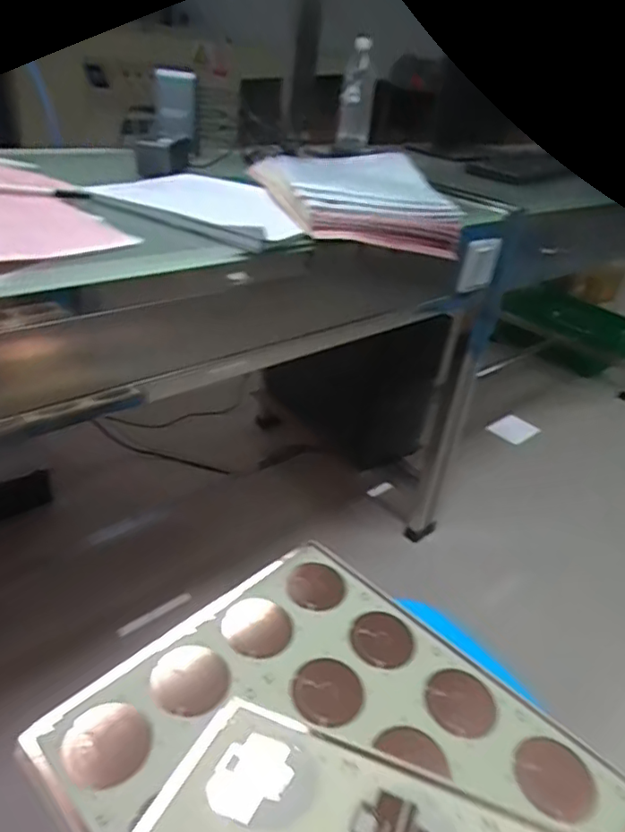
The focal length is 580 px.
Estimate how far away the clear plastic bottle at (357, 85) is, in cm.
129.8
